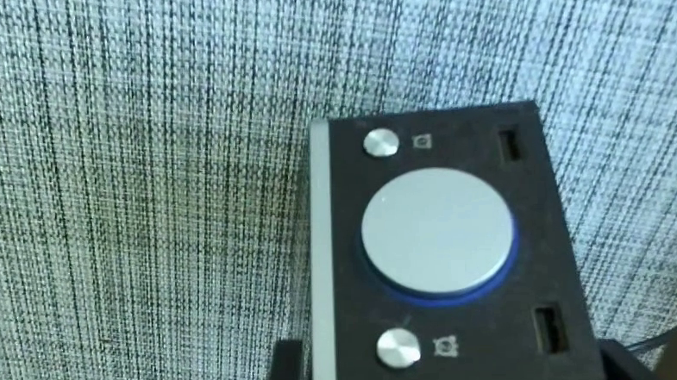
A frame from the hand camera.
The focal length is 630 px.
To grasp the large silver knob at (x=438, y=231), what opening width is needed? 0.037 m.
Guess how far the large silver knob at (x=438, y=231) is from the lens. 0.156 m.
